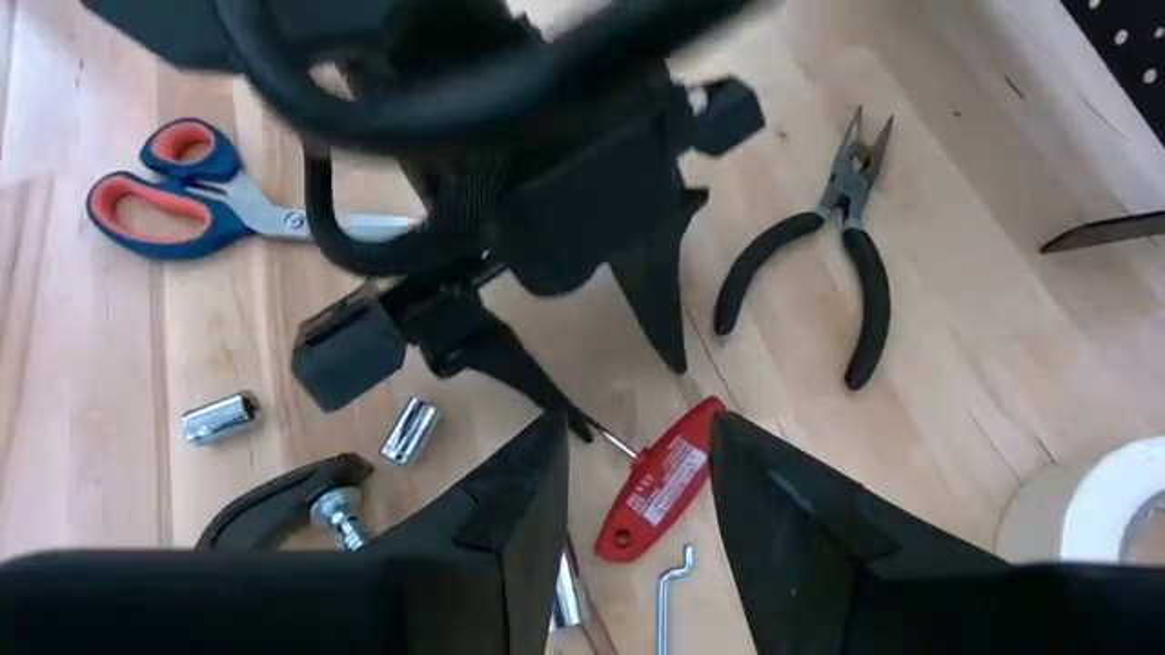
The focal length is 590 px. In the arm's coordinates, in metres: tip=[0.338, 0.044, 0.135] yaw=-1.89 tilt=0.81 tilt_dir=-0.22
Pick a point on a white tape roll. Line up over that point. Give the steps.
White tape roll: at (1078, 508)
Where the gripper would land: (648, 519)
Gap right in the image ≈ 0.144 m
Gap up in the image ≈ -0.001 m
Image right, in the arm's axes = (cos(yaw), sin(yaw)) = (cos(-1.89), sin(-1.89)) = (-0.314, -0.949)
Image up, in the arm's axes = (-sin(yaw), cos(yaw)) = (0.949, -0.314)
Move = gap right × image right + gap up × image up = 0.144 × (-0.314, -0.949) + (-0.001) × (0.949, -0.314) = (-0.046, -0.136) m
New position = tip + move = (0.338, 0.044) + (-0.046, -0.136) = (0.292, -0.092) m
Length of the move = √((-0.046)² + (-0.136)²) = 0.144 m
Lined up already (within 0.02 m)? 0.144 ≥ 0.02, so no
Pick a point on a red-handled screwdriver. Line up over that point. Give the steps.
Red-handled screwdriver: at (668, 464)
Where the gripper would land: (648, 519)
Gap right in the image ≈ 0.009 m
Gap up in the image ≈ 0.021 m
Image right, in the arm's axes = (cos(yaw), sin(yaw)) = (cos(-1.89), sin(-1.89)) = (-0.314, -0.949)
Image up, in the arm's axes = (-sin(yaw), cos(yaw)) = (0.949, -0.314)
Move = gap right × image right + gap up × image up = 0.009 × (-0.314, -0.949) + 0.021 × (0.949, -0.314) = (0.017, -0.015) m
New position = tip + move = (0.338, 0.044) + (0.017, -0.015) = (0.355, 0.029) m
Length of the move = √(0.017² + (-0.015)²) = 0.023 m
Lined up already (within 0.02 m)? 0.023 ≥ 0.02, so no
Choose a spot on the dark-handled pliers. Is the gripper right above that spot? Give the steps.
Dark-handled pliers: at (860, 157)
Where the gripper would land: (648, 519)
Gap right in the image ≈ 0.116 m
Gap up in the image ≈ 0.177 m
Image right, in the arm's axes = (cos(yaw), sin(yaw)) = (cos(-1.89), sin(-1.89)) = (-0.314, -0.949)
Image up, in the arm's axes = (-sin(yaw), cos(yaw)) = (0.949, -0.314)
Move = gap right × image right + gap up × image up = 0.116 × (-0.314, -0.949) + 0.177 × (0.949, -0.314) = (0.132, -0.166) m
New position = tip + move = (0.338, 0.044) + (0.132, -0.166) = (0.470, -0.122) m
Length of the move = √(0.132² + (-0.166)²) = 0.212 m
Lined up (within 0.02 m)? 0.212 ≥ 0.02, so no
